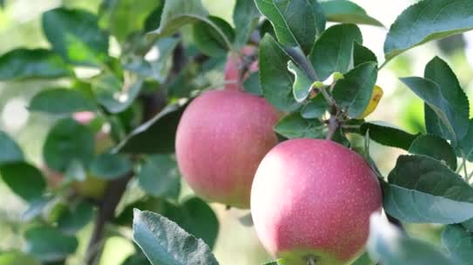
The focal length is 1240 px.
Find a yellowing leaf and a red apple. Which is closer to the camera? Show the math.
Yellowing leaf: at (372, 101), depth ≈ 76.7 cm
Red apple: at (314, 205), depth ≈ 68.5 cm
Compare the depths: 68.5 < 76.7
Closer: red apple
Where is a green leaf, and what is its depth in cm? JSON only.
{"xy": [429, 192], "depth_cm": 69.7}
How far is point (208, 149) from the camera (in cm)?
77.1
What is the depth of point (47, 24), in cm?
100.0
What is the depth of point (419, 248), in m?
0.480
